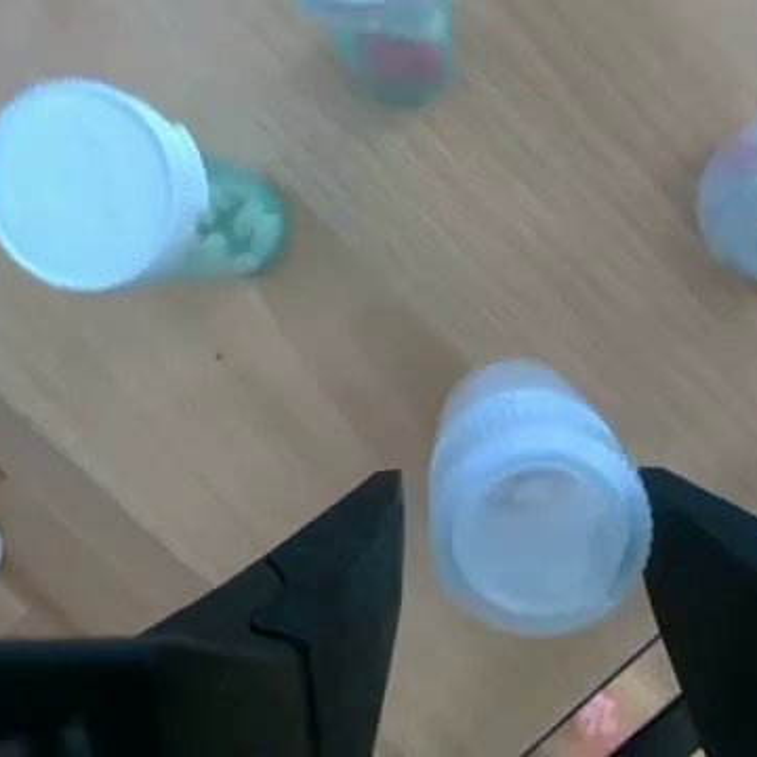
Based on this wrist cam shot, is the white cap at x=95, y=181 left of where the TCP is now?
Yep

